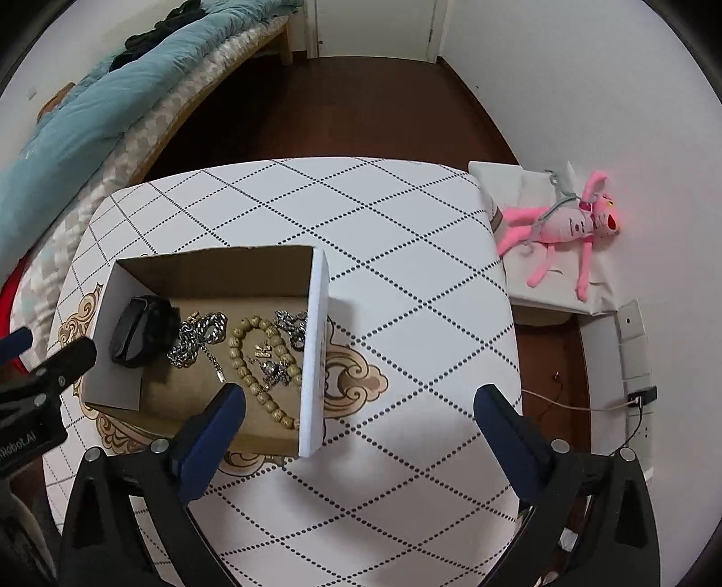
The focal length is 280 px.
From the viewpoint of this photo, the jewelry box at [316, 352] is 14 cm away.
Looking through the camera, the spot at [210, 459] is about 7 cm away.
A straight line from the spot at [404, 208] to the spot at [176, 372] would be 26 cm long.
